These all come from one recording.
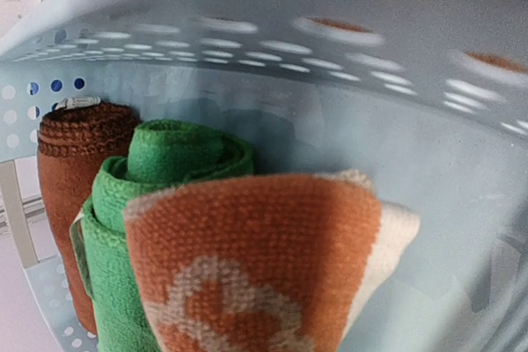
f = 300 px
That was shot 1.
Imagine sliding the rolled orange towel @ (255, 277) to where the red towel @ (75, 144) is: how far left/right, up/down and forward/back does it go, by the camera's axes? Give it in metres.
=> 0.082 to the left / 0.038 up / 0.067 forward
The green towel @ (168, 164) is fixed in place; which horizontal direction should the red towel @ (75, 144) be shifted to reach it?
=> right
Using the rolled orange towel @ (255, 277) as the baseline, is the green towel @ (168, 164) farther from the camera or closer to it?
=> farther
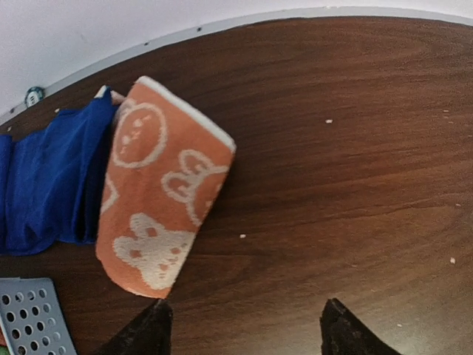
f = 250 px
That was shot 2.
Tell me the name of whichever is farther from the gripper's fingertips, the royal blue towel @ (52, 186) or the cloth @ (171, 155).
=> royal blue towel
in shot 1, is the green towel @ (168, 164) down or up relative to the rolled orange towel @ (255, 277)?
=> up
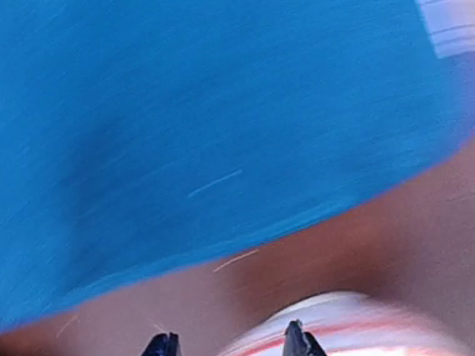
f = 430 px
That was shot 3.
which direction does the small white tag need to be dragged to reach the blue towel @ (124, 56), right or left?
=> left
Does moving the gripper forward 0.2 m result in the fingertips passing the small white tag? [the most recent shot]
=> yes
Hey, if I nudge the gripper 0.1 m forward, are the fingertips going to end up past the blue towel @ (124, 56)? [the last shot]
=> yes
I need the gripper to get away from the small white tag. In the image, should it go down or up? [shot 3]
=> down
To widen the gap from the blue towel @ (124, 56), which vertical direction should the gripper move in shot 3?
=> down
